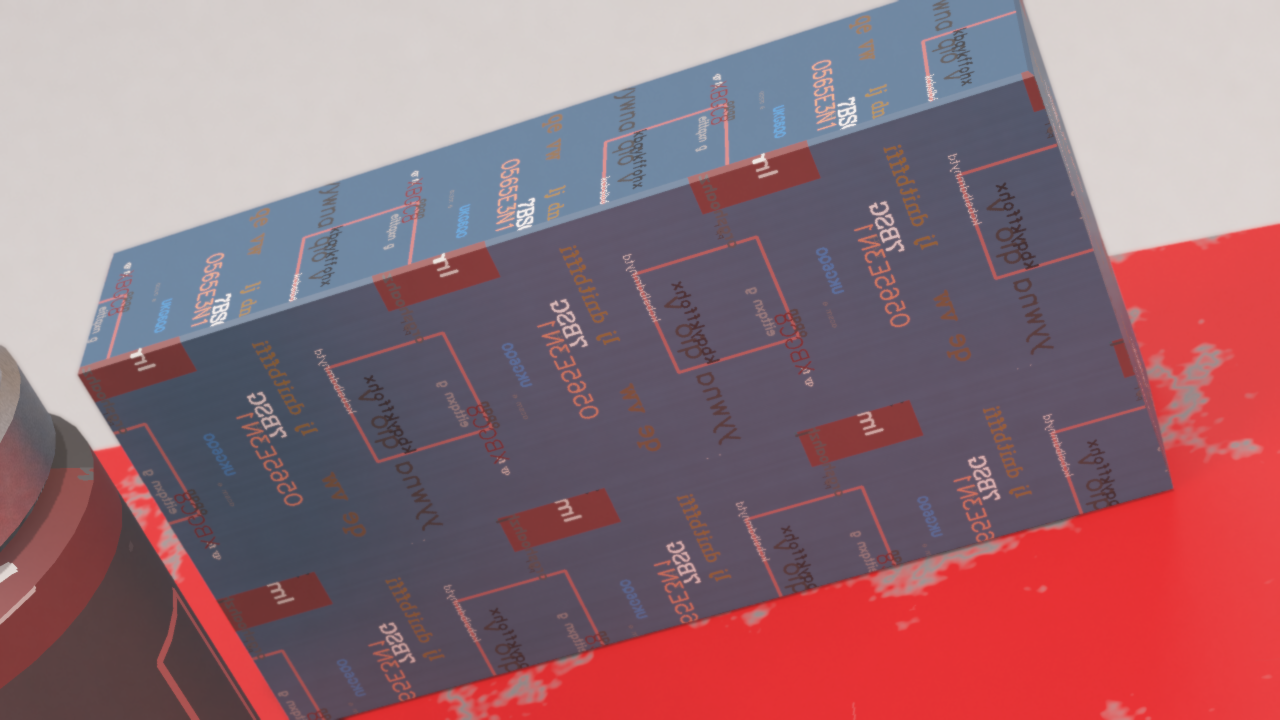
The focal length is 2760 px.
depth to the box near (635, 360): 48 cm
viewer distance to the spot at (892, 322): 47 cm
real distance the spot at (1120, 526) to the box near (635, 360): 9 cm
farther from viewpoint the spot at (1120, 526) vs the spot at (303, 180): The spot at (303, 180)
